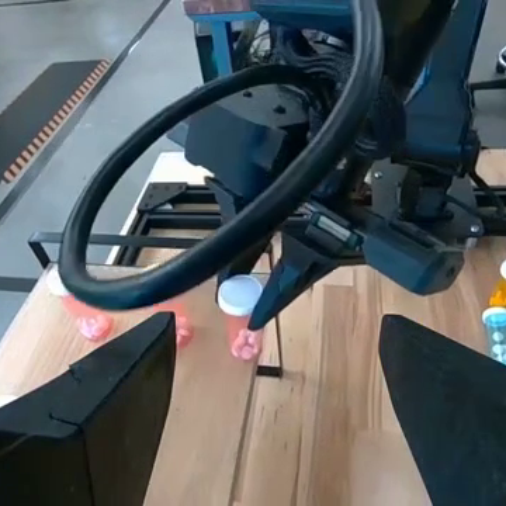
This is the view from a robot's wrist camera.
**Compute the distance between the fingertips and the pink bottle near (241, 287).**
6.8 inches

